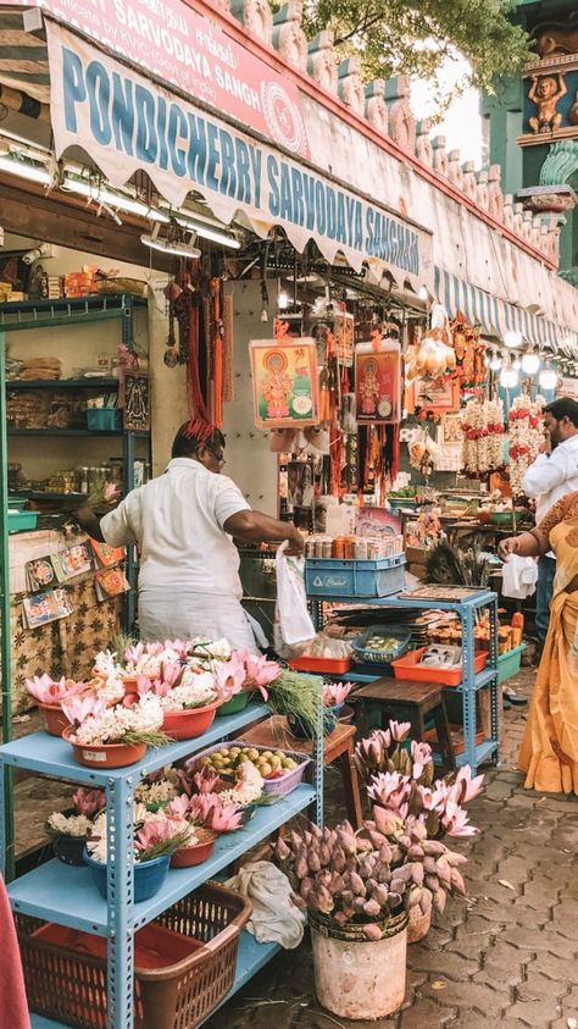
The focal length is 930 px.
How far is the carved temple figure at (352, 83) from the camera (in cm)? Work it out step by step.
Edge pixels: (353, 57), (353, 111)
Actual size ≈ 35.0 cm
Size in the image = 111 - 57 = 54 px
Depth = focal length * actual size / size in the image = 930 * 35.0 / 54 = 602.8 cm
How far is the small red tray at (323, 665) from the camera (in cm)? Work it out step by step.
Edge pixels: (288, 664), (351, 666)
Actual size ≈ 38.6 cm
Size in the image = sqrt((351 - 288)^2 + (666 - 664)^2) = 63 px
Depth = focal length * actual size / size in the image = 930 * 38.6 / 63 = 569.8 cm
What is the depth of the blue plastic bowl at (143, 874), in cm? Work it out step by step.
Edge pixels: (84, 860), (170, 862)
Actual size ≈ 26.5 cm
Size in the image = sqrt((170 - 84)^2 + (862 - 860)^2) = 86 px
Depth = focal length * actual size / size in the image = 930 * 26.5 / 86 = 286.6 cm
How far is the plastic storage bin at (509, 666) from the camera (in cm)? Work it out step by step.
Edge pixels: (524, 643), (500, 684)
Actual size ≈ 33.4 cm
Size in the image = sqrt((524 - 500)^2 + (684 - 643)^2) = 48 px
Depth = focal length * actual size / size in the image = 930 * 33.4 / 48 = 647.1 cm
